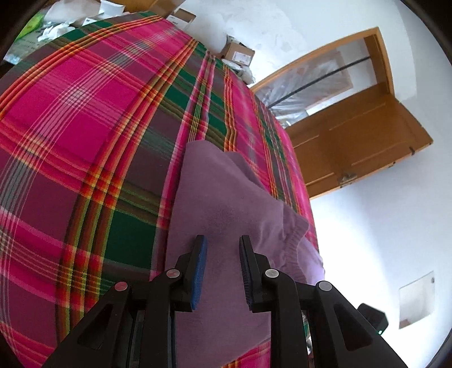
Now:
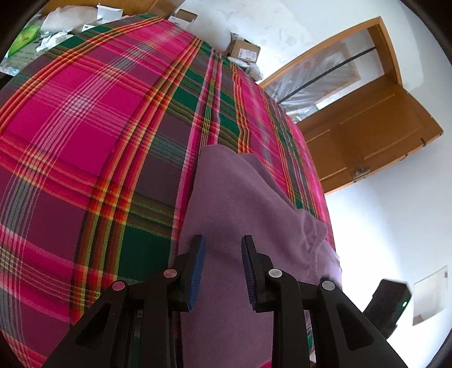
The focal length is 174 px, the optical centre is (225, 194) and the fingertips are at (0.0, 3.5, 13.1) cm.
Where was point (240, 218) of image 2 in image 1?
[226, 213]
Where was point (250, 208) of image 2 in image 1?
[235, 204]
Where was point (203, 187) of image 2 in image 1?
[190, 181]
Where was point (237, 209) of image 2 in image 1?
[223, 205]
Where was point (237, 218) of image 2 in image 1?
[223, 213]
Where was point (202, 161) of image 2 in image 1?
[188, 156]
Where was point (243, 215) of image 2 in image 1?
[229, 210]
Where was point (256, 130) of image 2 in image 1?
[243, 131]
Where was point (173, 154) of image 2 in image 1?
[162, 148]
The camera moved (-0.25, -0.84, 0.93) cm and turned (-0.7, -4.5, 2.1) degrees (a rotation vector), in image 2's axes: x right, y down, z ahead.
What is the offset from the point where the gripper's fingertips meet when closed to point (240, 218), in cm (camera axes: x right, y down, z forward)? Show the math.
Same point in image 1: (226, 213)
Lens distortion: too large to triangulate
Depth by eye ≈ 14.5 cm
Right of the camera = (x - centre x) * depth / focal length = (240 - 225) * 14.5 / 174 = 1.2 cm
Down from the camera = (y - centre y) * depth / focal length = (218 - 194) * 14.5 / 174 = 2.0 cm
From the fingertips = (right, down, depth) - fingertips = (1.2, 2.0, 14.5) - (0.0, 3.5, 13.1) = (1.2, -1.5, 1.4) cm
Would the fingertips close on that exact spot? no
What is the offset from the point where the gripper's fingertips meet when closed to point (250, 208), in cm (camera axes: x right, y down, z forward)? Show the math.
Same point in image 1: (235, 204)
Lens distortion: small
Without the rotation = (235, 204) rotated by (0.7, 4.5, -2.1) degrees = (249, 201)
Disparity in y = 201 - 208 = -7 px, too small to triangulate
Depth by eye ≈ 15.5 cm
Right of the camera = (x - centre x) * depth / focal length = (250 - 225) * 15.5 / 174 = 2.2 cm
Down from the camera = (y - centre y) * depth / focal length = (208 - 194) * 15.5 / 174 = 1.2 cm
From the fingertips = (right, down, depth) - fingertips = (2.2, 1.2, 15.5) - (0.0, 3.5, 13.1) = (2.2, -2.3, 2.4) cm
Would the fingertips close on that exact spot? no
